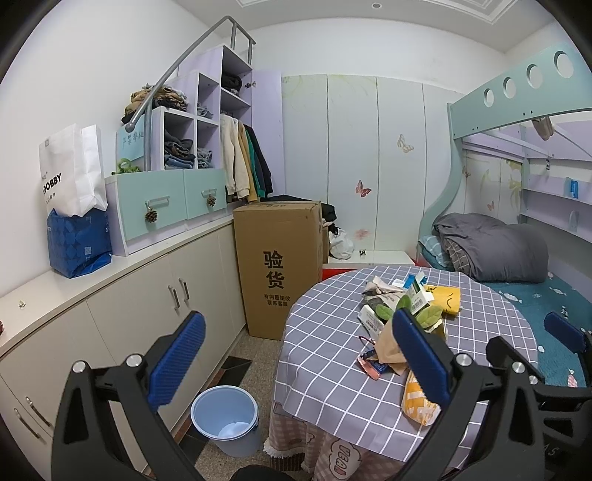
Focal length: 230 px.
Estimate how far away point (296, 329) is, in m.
0.41
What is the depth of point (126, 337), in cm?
52.2
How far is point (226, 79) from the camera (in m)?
1.28
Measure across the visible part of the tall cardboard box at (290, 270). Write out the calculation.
Real span ≈ 47.1 cm
Opposite edges: (239, 272), (321, 269)
Span in the image = √((321 − 239)² + (272 − 269)²) = 82 px
